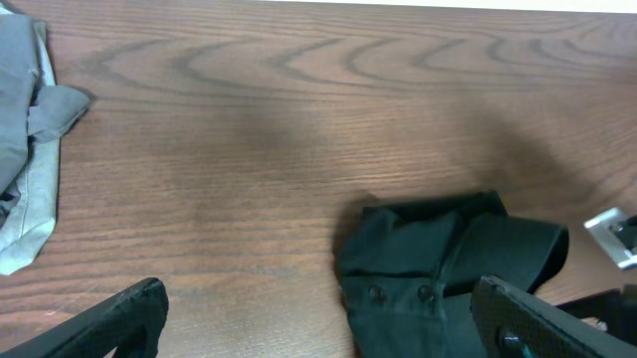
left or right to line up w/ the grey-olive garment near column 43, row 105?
Confirmed: left.
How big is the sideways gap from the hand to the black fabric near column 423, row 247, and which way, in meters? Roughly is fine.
Estimate: 0.10m right.
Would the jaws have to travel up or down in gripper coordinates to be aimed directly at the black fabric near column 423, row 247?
The gripper should go down.
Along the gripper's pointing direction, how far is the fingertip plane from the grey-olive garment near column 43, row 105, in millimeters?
The grey-olive garment near column 43, row 105: 218mm.
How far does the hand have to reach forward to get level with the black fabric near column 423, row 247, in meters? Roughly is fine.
0.19m from the fingertips.
